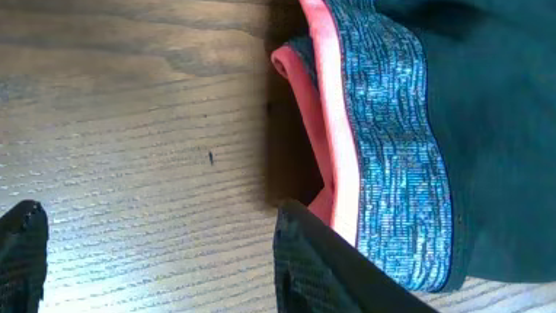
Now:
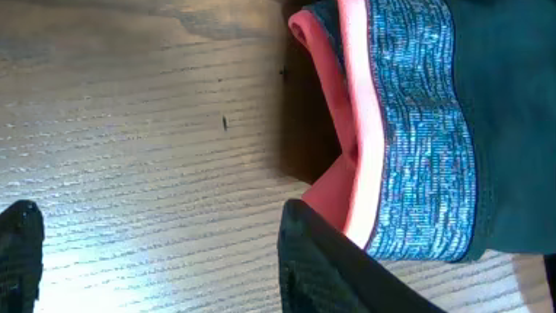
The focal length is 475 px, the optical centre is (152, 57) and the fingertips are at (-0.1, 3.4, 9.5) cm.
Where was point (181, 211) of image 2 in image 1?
[169, 246]
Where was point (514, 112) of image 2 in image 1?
[489, 143]
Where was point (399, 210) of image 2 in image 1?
[377, 242]
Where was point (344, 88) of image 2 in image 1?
[322, 122]
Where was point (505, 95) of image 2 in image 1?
[480, 125]
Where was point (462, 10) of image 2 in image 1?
[434, 45]
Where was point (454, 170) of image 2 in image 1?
[429, 202]
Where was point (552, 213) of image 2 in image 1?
[531, 243]
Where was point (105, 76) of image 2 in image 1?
[94, 114]
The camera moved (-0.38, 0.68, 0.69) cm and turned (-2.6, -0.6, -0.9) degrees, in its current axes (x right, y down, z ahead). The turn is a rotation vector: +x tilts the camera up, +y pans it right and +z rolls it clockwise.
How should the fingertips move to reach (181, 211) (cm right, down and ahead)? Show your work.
Match in image 1: (169, 246)
Lens distortion: small
Without the rotation = (169, 246) rotated by (2.6, 0.6, 0.9) degrees = (171, 222)
Shift in y = 222 − 211 = 11 px
Pixels from centre = 222 − 57 = 165 px
Depth = (focal length × move down − pixels from centre × move ahead) ÷ shift = (475 × 0.68 − 165 × 0.69) ÷ 11 = (323 − 113.85) ÷ 11 = 209.15 ÷ 11 = 19.0 cm
Right of the camera = (x − centre x) × depth ÷ focal length = (181 − 152) × 19.0 ÷ 475 = 1.2 cm
Down from the camera = (y − centre y) × depth ÷ focal length = (211 − 57) × 19.0 ÷ 475 = 6.2 cm
Offset = (right, down, depth) − fingertips = (1.2, 6.2, 19.0) − (-0.1, 3.4, 9.5) = (1.3, 2.8, 9.5) cm
Between the fingers? no
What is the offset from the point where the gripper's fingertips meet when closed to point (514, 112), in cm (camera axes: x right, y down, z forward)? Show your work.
Match in image 1: (489, 143)
Lens distortion: small
Without the rotation = (489, 143) rotated by (2.6, 0.6, 0.9) degrees = (493, 127)
Shift in x = 493 − 514 = -21 px
Pixels from centre = 493 − 152 = 341 px
Depth = (focal length × move right − pixels from centre × move ahead) ÷ shift = (475 × (-0.38) − 341 × 0.69) ÷ (-21) = (-180.5 − 235.29) ÷ (-21) = -415.79 ÷ (-21) = 19.8 cm
Right of the camera ≈ 15.3 cm
Down from the camera ≈ 2.3 cm
Offset = (right, down, depth) − fingertips = (15.3, 2.3, 19.8) − (-0.1, 3.4, 9.5) = (15.4, -1.1, 10.3) cm
Between the fingers? no
